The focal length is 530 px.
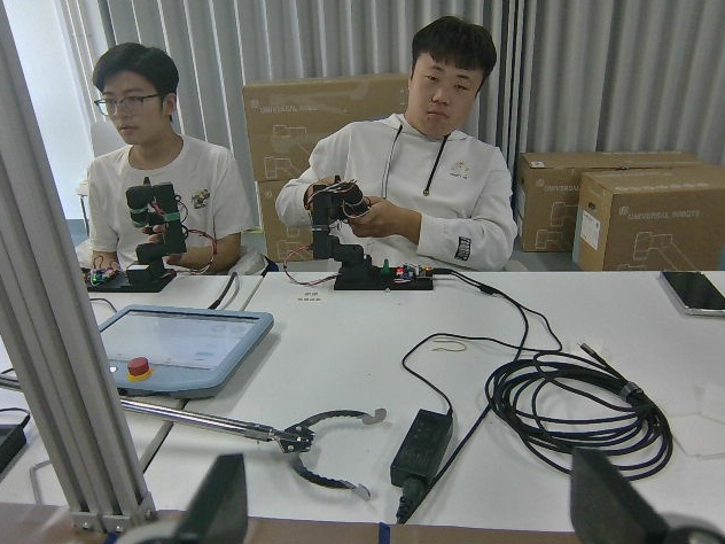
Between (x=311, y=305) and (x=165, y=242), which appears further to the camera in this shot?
(x=165, y=242)

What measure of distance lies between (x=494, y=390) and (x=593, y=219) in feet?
6.921

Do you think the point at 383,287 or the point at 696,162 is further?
the point at 696,162

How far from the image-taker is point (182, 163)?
1.403m

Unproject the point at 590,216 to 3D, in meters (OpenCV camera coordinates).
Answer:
(1.115, -0.273, 2.606)

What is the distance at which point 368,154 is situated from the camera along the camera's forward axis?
1.388 metres

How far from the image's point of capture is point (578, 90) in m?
2.986

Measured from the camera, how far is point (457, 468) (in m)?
0.628

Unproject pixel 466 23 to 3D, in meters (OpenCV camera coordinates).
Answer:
(0.224, -0.537, 1.149)

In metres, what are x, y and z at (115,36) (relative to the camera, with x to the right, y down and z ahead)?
(-1.425, -1.360, 3.072)

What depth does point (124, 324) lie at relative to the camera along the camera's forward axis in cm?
92.4

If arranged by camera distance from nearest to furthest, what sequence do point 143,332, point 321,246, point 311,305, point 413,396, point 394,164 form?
point 413,396
point 143,332
point 311,305
point 321,246
point 394,164

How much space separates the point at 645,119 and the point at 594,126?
11.29 inches

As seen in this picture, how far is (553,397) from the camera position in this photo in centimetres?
72.9

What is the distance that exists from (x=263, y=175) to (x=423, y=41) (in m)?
1.798

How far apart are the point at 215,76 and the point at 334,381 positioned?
2.781m

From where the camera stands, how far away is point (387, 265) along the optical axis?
1.097 meters

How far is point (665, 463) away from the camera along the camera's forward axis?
0.616 meters

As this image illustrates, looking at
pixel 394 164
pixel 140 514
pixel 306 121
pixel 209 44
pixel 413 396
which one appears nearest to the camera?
pixel 140 514

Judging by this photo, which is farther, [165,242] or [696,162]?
[696,162]

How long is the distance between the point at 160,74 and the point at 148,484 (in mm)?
990

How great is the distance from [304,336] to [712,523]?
608 millimetres

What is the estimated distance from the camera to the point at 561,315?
0.932 metres
